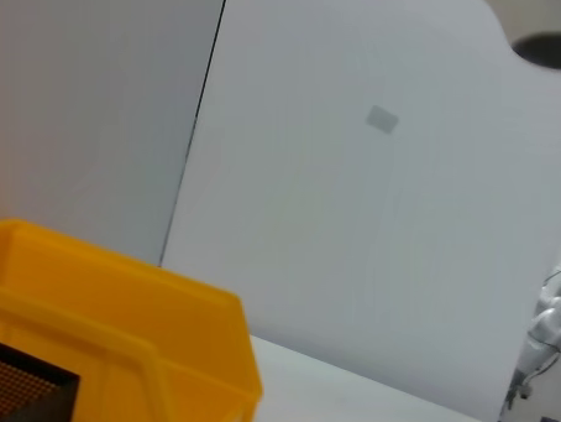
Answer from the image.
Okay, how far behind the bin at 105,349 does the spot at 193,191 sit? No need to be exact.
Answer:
I'd say 454 millimeters.
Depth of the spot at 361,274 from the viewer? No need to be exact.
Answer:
About 819 millimeters.
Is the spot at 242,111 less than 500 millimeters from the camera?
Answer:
no
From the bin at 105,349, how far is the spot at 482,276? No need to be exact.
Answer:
roughly 499 millimeters
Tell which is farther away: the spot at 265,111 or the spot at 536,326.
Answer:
The spot at 536,326.
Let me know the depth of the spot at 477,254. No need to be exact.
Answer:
It's roughly 792 millimeters from the lens.
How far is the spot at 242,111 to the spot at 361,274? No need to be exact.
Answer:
roughly 220 millimeters
